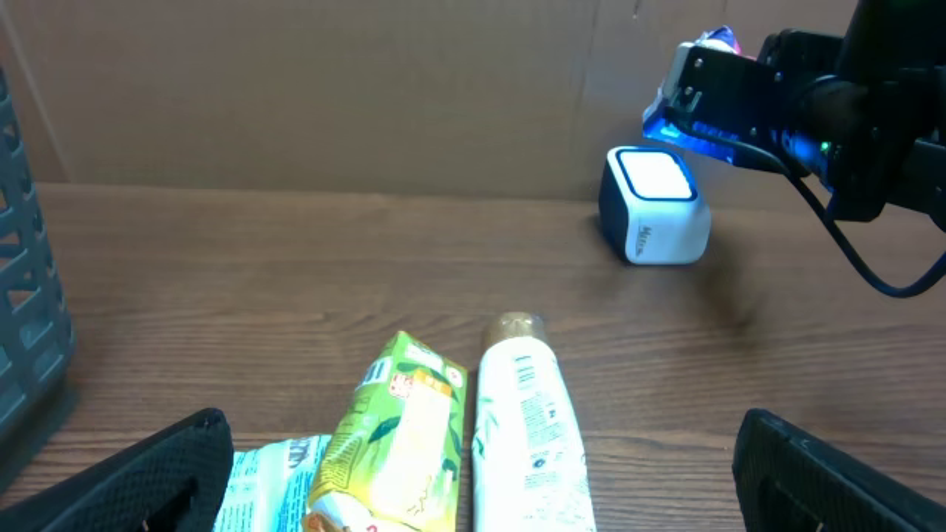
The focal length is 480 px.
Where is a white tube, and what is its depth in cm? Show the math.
Location: (521, 429)
Edge pixels: (476, 424), (577, 421)
Apparent size = √((577 − 476)² + (424 − 421)²) = 101 px
True size ≈ 5.7 cm
Depth = focal length × true size / apparent size = 480 × 5.7 / 101 = 27.1 cm
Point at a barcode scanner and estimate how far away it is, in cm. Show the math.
Location: (655, 206)
Edge pixels: (599, 206), (707, 206)
Apparent size = 707 − 599 = 108 px
True size ≈ 11.1 cm
Depth = focal length × true size / apparent size = 480 × 11.1 / 108 = 49.3 cm
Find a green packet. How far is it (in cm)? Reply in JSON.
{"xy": [399, 435], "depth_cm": 24.2}
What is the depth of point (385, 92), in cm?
56.8
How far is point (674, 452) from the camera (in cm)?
29.8
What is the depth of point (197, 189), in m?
0.60
